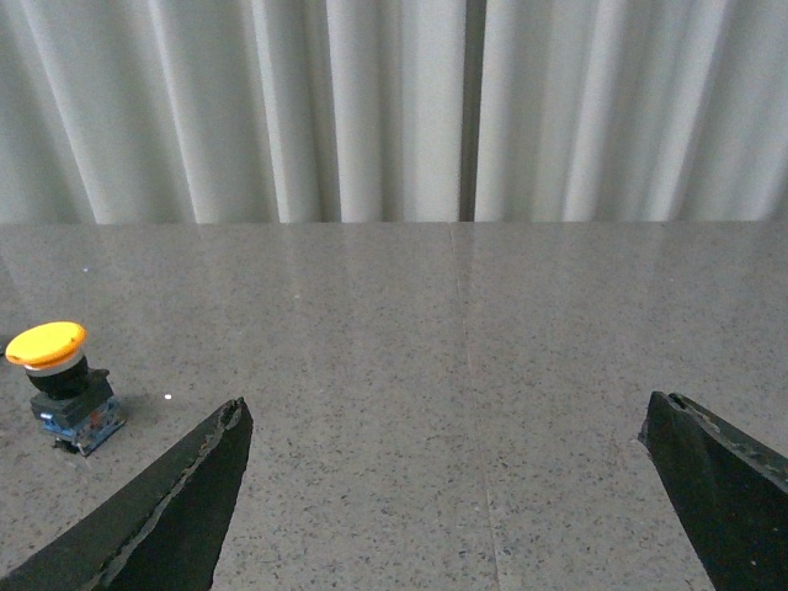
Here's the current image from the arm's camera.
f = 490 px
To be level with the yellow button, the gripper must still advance 14.5 cm.
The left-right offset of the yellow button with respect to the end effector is 20.5 cm to the left.
